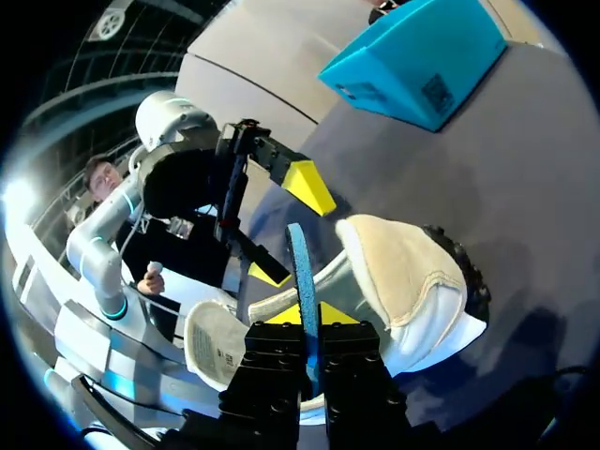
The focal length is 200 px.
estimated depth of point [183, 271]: 80 cm
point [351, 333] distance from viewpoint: 8 cm
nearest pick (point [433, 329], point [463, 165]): point [433, 329]
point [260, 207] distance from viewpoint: 88 cm
